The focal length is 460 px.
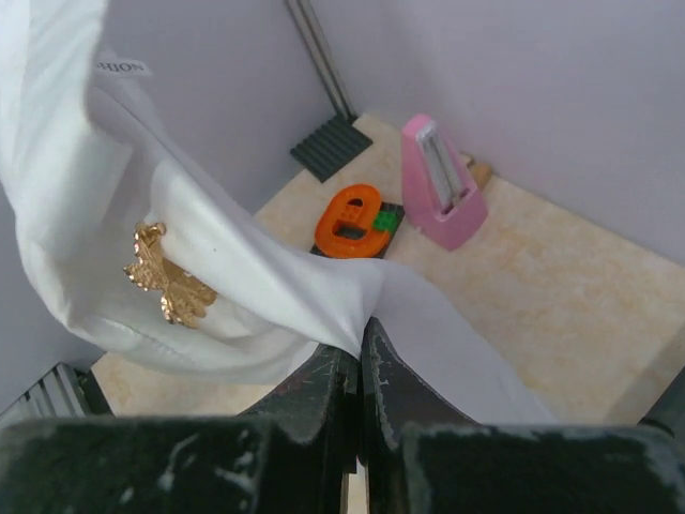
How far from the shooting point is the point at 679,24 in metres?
0.374

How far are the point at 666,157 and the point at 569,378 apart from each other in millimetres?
275

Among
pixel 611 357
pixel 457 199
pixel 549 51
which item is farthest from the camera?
pixel 457 199

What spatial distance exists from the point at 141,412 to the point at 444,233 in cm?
55.0

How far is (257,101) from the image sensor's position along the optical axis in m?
0.859

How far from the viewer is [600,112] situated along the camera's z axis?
1.647 ft

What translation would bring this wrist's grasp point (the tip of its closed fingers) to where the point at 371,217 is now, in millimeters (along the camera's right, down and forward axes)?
(43, -85, 609)

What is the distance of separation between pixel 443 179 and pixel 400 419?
1.941ft

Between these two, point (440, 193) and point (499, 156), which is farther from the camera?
point (499, 156)

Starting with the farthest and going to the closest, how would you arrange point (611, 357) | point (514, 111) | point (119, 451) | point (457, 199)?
point (457, 199) → point (514, 111) → point (611, 357) → point (119, 451)

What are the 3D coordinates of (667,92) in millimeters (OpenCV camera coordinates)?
(313, -159, 424)

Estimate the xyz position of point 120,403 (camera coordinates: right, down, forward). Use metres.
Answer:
(-0.361, 0.238, 0.772)

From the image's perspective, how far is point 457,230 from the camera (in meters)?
0.684

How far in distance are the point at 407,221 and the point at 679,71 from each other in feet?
1.403

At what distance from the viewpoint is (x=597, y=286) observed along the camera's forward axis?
1.941 feet

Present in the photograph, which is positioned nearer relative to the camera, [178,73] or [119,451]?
[119,451]

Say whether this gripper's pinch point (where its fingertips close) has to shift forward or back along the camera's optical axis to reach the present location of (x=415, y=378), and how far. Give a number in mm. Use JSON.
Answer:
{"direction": "back", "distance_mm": 57}

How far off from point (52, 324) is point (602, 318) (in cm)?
87.0

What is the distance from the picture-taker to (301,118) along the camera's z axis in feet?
3.076

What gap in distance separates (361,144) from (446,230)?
1.019ft

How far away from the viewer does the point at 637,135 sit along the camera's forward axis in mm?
485

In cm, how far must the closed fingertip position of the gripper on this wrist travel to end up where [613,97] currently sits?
47.4

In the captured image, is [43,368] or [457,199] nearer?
[457,199]

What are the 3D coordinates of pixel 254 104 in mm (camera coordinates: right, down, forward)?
(-160, -279, 858)

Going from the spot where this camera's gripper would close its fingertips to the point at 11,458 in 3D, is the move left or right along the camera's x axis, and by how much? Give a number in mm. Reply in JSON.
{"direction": "left", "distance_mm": 28}

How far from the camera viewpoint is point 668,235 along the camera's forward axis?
1.810 ft

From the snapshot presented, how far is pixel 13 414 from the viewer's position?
2.741ft
